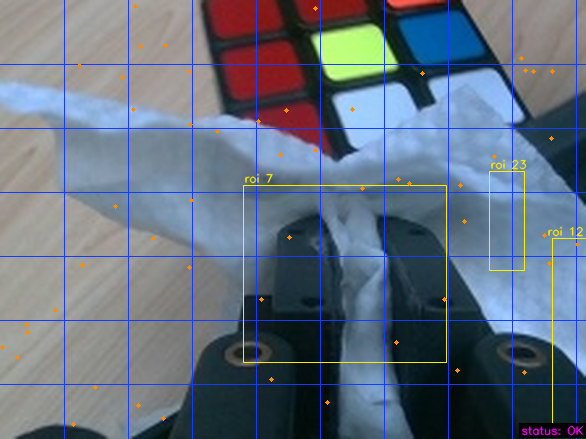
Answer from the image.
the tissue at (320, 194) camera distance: 9 centimeters
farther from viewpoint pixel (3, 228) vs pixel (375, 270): pixel (3, 228)
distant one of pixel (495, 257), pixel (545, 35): pixel (545, 35)
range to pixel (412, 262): 8 centimeters
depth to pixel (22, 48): 29 centimeters
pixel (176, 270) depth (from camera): 21 centimeters
